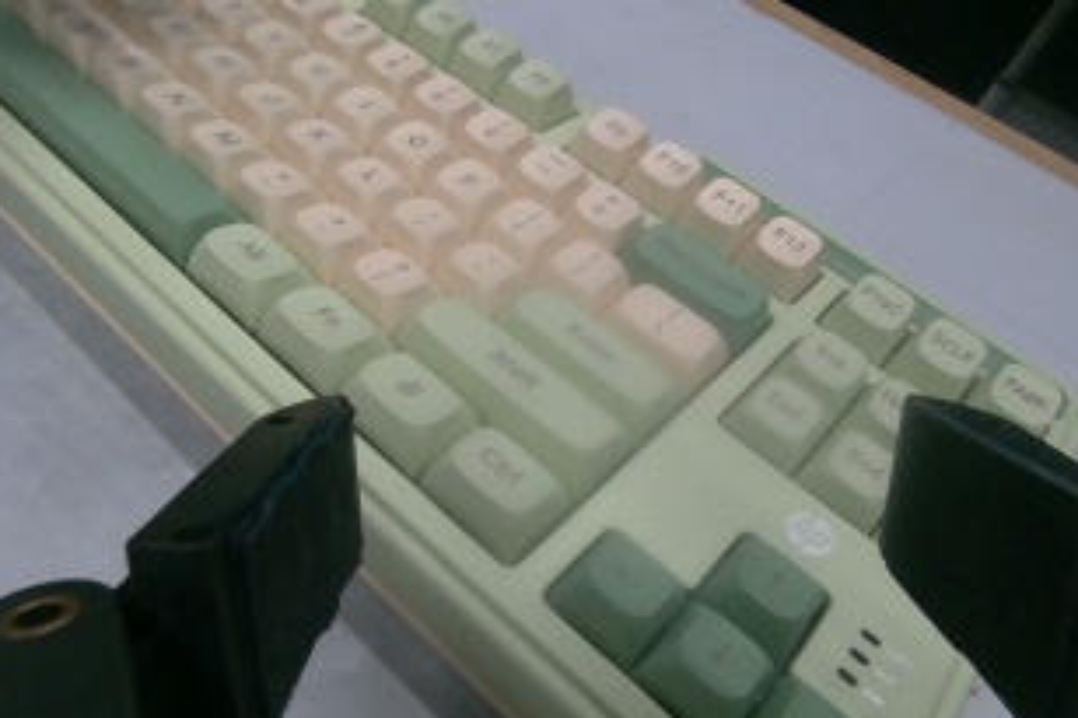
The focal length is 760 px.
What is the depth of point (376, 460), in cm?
13.9
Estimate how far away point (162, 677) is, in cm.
6.6
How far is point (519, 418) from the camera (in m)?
0.144
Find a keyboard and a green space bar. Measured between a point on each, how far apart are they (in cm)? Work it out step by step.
Keyboard: at (334, 194), depth ≈ 17.7 cm
Green space bar: at (152, 187), depth ≈ 16.1 cm
Difference in the image plane ≈ 3.4 cm
Depth difference = 17.7 - 16.1 = 1.6 cm
Total distance = √(difference in the image plane² + depth difference²) = √(3.4² + 1.6²) = 3.8 cm
